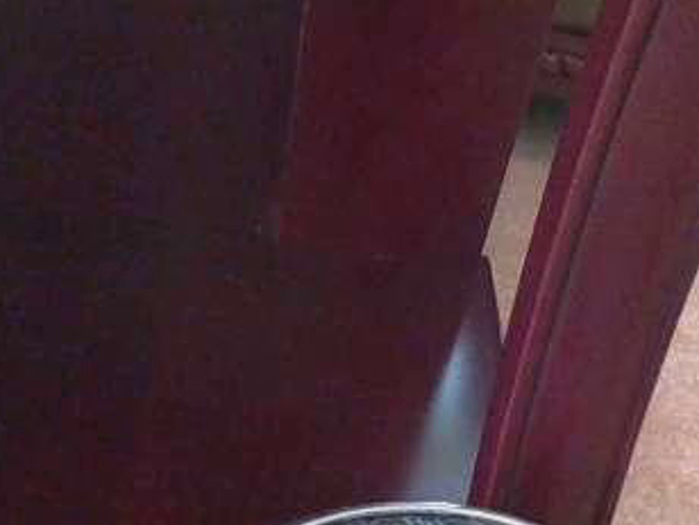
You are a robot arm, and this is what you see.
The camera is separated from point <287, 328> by 70.9 centimetres.
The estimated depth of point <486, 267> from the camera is 80.9 centimetres.
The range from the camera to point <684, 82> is 32.4 centimetres.
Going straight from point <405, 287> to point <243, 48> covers 22.8 centimetres.
